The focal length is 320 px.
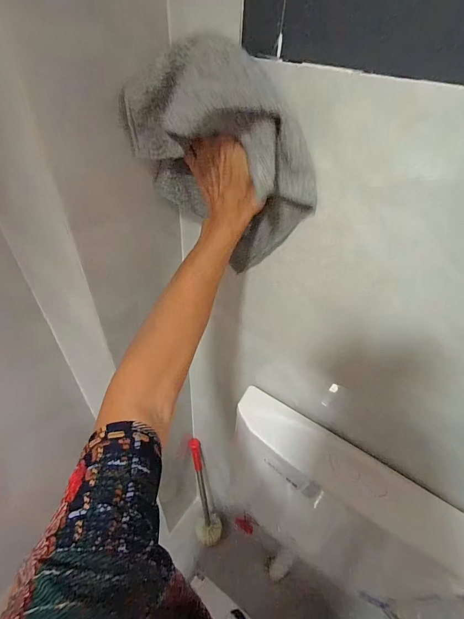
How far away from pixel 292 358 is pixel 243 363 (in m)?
0.101

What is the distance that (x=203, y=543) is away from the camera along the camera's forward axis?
1.095m

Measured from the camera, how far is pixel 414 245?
0.280 metres

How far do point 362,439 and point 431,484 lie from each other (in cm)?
9.7

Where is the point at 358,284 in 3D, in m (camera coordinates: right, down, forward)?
(0.131, -0.026, 0.332)

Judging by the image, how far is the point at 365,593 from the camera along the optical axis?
2.826ft

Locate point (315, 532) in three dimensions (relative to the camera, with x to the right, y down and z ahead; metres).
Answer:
(0.244, 0.655, 0.940)

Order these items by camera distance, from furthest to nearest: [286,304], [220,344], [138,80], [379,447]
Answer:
[220,344] → [379,447] → [286,304] → [138,80]

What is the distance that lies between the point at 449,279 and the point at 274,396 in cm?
32.8

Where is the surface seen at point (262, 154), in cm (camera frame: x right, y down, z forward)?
(2.4, -12.5, 25.8)

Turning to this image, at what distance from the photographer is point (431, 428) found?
0.392 m

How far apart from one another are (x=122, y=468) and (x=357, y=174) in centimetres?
29.7

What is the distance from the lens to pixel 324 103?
25.7cm

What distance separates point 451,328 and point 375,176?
0.161 m

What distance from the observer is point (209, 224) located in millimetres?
324

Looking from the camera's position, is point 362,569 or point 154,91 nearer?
point 154,91

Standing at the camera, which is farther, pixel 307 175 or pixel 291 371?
pixel 291 371

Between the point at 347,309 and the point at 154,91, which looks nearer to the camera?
the point at 154,91

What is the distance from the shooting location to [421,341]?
33.2 cm

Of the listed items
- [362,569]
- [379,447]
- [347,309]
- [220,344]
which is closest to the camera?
[347,309]

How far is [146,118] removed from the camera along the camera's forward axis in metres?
0.296

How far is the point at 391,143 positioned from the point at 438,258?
0.103 meters

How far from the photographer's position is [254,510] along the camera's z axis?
38.76 inches
